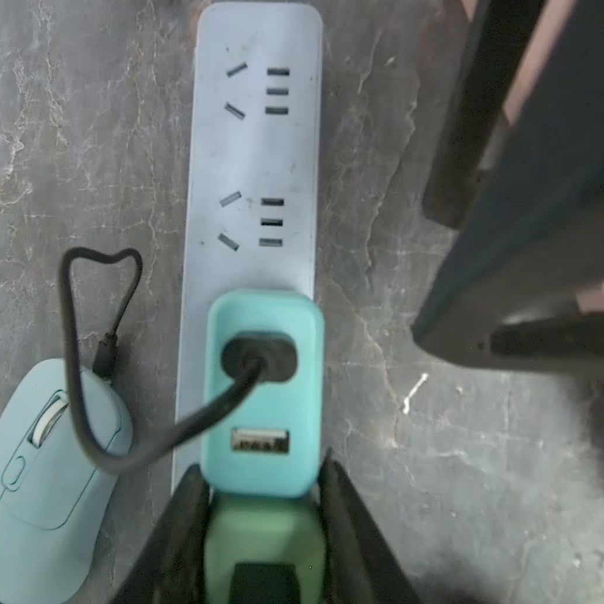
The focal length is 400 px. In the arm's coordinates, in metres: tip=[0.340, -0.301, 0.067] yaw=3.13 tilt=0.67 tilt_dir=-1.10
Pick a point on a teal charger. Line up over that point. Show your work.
Teal charger: pixel (261, 388)
Where the gripper would land: (263, 478)
Gap right in the image ≈ 0.008 m
Gap up in the image ≈ 0.024 m
Image right, in the arm's axes = (cos(yaw), sin(yaw)) = (cos(3.13), sin(3.13)) = (-1.000, 0.012)
Image up, in the arm's axes = (-sin(yaw), cos(yaw)) = (-0.012, -1.000)
Move = gap right × image right + gap up × image up = 0.008 × (-1.000, 0.012) + 0.024 × (-0.012, -1.000) = (-0.008, -0.024) m
Goal = tip + move = (0.340, -0.301) + (-0.008, -0.024) = (0.332, -0.325) m
Distance to move = √((-0.008)² + (-0.024)²) = 0.025 m
Lined up before the move (within 0.02 m)? 0.025 ≥ 0.02, so no
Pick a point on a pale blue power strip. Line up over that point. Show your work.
Pale blue power strip: pixel (255, 144)
Where the gripper would land: (263, 478)
Gap right in the image ≈ -0.010 m
Gap up in the image ≈ 0.087 m
Image right, in the arm's axes = (cos(yaw), sin(yaw)) = (cos(3.13), sin(3.13)) = (-1.000, 0.012)
Image up, in the arm's axes = (-sin(yaw), cos(yaw)) = (-0.012, -1.000)
Move = gap right × image right + gap up × image up = -0.010 × (-1.000, 0.012) + 0.087 × (-0.012, -1.000) = (0.009, -0.087) m
Goal = tip + move = (0.340, -0.301) + (0.009, -0.087) = (0.349, -0.388) m
Distance to move = √(0.009² + (-0.087)²) = 0.087 m
Lined up before the move (within 0.02 m)? 0.087 ≥ 0.02, so no
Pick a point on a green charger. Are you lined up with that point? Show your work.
Green charger: pixel (263, 535)
Where the gripper would land: (263, 478)
Gap right in the image ≈ 0.009 m
Gap up in the image ≈ 0.001 m
Image right, in the arm's axes = (cos(yaw), sin(yaw)) = (cos(3.13), sin(3.13)) = (-1.000, 0.012)
Image up, in the arm's axes = (-sin(yaw), cos(yaw)) = (-0.012, -1.000)
Move = gap right × image right + gap up × image up = 0.009 × (-1.000, 0.012) + 0.001 × (-0.012, -1.000) = (-0.009, -0.001) m
Goal = tip + move = (0.340, -0.301) + (-0.009, -0.001) = (0.331, -0.302) m
Distance to move = √((-0.009)² + (-0.001)²) = 0.009 m
Lined up (within 0.02 m)? 0.009 < 0.02, so yes
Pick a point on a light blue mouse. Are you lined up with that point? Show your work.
Light blue mouse: pixel (44, 485)
Where the gripper would land: (263, 478)
Gap right in the image ≈ -0.105 m
Gap up in the image ≈ -0.027 m
Image right, in the arm's axes = (cos(yaw), sin(yaw)) = (cos(3.13), sin(3.13)) = (-1.000, 0.012)
Image up, in the arm's axes = (-sin(yaw), cos(yaw)) = (-0.012, -1.000)
Move = gap right × image right + gap up × image up = -0.105 × (-1.000, 0.012) + (-0.027) × (-0.012, -1.000) = (0.105, 0.026) m
Goal = tip + move = (0.340, -0.301) + (0.105, 0.026) = (0.445, -0.275) m
Distance to move = √(0.105² + 0.026²) = 0.108 m
Lined up (within 0.02 m)? 0.108 ≥ 0.02, so no
